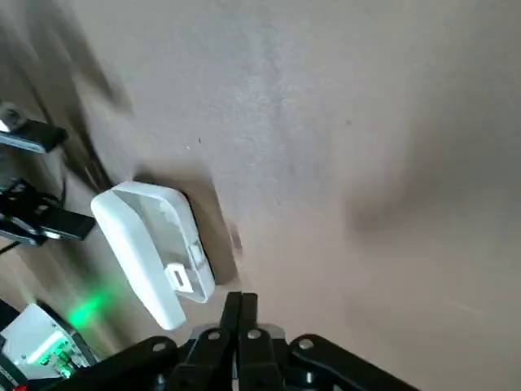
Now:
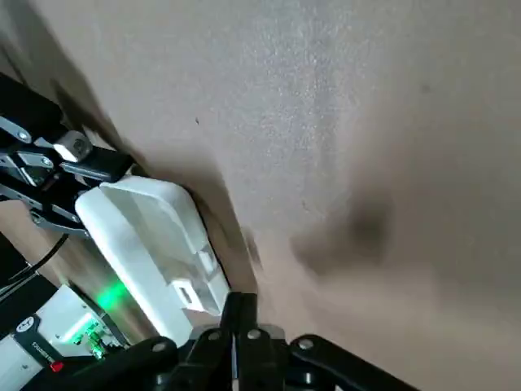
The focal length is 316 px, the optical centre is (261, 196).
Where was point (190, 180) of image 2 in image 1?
[186, 185]
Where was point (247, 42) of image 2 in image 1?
[238, 87]
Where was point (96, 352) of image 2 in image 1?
[64, 372]
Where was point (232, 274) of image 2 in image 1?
[217, 263]
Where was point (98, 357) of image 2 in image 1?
[66, 377]
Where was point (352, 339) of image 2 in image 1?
[314, 310]
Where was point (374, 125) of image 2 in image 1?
[322, 142]
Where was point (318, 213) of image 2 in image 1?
[287, 205]
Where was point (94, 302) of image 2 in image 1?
[64, 320]
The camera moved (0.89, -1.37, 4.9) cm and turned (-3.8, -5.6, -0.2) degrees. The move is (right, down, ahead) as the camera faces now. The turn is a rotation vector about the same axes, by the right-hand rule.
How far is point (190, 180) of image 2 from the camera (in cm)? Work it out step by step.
Same point in image 1: (186, 185)
Lens distortion: small
Without the rotation = (186, 185) rotated by (3.8, 5.6, 0.2) degrees = (218, 164)
Shift in x = 218 - 190 = 28 px
Pixels from centre = 218 - 261 = -43 px
Depth = (focal length * move right - pixels from centre * move ahead) / shift = (316 * 0.89 - (-43) * 4.9) / 28 = (281.24 - (-210.7)) / 28 = 491.94 / 28 = 17.6 cm
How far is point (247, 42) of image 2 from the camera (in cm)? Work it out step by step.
Same point in image 1: (238, 87)
Lens distortion: small
Without the rotation = (238, 87) rotated by (3.8, 5.6, 0.2) degrees = (269, 63)
Shift in x = 269 - 247 = 22 px
Pixels from centre = 269 - 261 = 8 px
Depth = (focal length * move right - pixels from centre * move ahead) / shift = (316 * 0.89 - 8 * 4.9) / 22 = (281.24 - 39.2) / 22 = 242.04 / 22 = 11.0 cm
